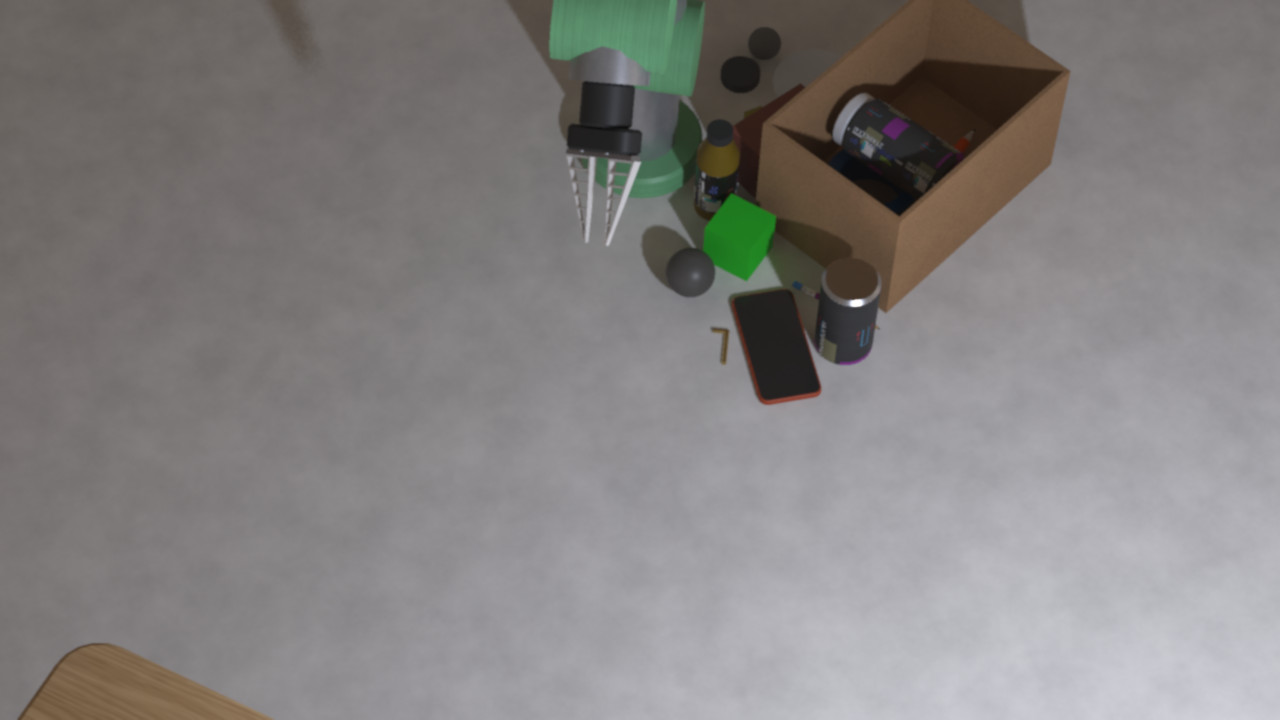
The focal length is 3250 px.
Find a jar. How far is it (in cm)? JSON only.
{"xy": [894, 145], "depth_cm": 368.0}
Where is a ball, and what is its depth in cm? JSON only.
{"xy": [690, 272], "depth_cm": 365.4}
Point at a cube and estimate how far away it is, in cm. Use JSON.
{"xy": [739, 237], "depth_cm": 367.5}
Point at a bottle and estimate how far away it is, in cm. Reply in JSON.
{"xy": [715, 169], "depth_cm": 368.2}
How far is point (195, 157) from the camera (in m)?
3.794
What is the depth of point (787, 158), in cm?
363.7
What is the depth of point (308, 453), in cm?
356.2
